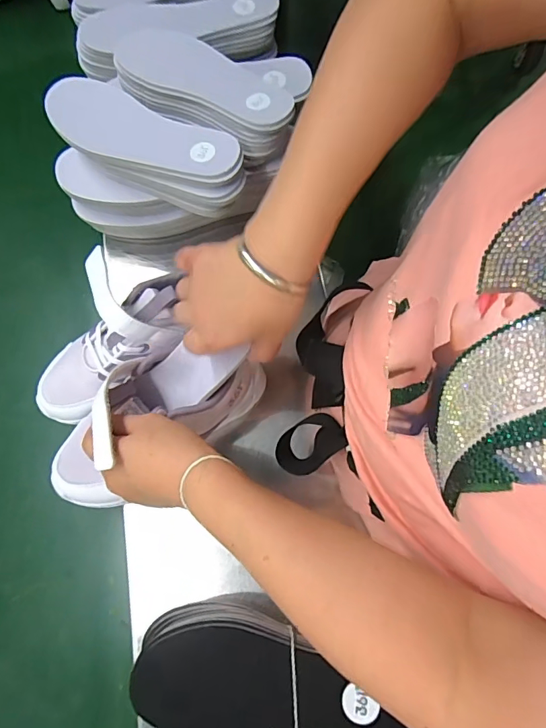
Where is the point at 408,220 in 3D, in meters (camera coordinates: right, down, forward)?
(0.371, -0.400, 1.279)

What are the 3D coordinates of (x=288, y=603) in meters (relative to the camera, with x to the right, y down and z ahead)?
(0.007, 0.136, 0.256)

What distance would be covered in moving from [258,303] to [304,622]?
0.19 m

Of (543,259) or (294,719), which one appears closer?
(543,259)

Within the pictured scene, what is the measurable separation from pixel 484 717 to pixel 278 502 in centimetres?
13.9

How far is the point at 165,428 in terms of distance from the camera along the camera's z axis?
0.31 metres

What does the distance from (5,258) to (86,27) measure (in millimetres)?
292

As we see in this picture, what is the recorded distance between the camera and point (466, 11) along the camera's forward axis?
0.24 m

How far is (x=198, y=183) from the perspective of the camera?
1.319ft

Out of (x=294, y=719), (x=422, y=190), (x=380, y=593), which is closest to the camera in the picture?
(x=380, y=593)

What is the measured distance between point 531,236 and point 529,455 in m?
0.08

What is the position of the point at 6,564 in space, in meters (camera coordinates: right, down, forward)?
(-0.265, 0.198, 0.428)

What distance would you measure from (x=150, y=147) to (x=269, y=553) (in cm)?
35.5

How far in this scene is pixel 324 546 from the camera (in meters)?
0.27

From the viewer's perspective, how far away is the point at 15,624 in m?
0.41

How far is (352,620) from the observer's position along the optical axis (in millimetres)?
241

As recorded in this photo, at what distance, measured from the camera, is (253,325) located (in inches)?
11.68

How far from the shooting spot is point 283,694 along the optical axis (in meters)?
0.34

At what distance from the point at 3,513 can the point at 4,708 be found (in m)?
0.17

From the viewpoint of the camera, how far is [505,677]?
20.3 centimetres

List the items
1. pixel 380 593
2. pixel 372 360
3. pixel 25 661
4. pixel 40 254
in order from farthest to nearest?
pixel 40 254
pixel 25 661
pixel 372 360
pixel 380 593

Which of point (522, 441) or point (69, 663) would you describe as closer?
point (522, 441)

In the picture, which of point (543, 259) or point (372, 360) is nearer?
point (543, 259)
